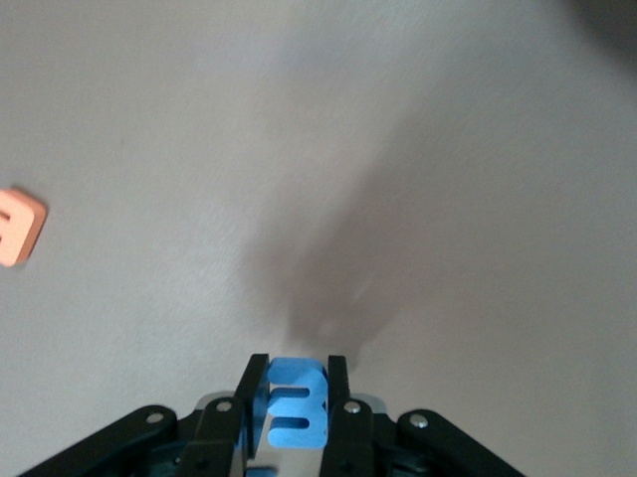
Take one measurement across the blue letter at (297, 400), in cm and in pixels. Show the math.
Actual span: about 3.5 cm
Endpoints: (297, 358), (297, 448)
Span in pixels = 448 - 358 = 90 px
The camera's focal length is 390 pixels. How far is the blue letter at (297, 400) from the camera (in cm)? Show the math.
Depth = focal length * actual span / span in pixels = 390 * 3.5 / 90 = 15.2 cm
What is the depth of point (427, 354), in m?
0.186
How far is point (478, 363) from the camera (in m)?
0.186
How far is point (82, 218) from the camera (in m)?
0.177
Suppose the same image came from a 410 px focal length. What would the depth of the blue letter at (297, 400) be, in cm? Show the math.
Depth = focal length * actual span / span in pixels = 410 * 3.5 / 90 = 15.9 cm
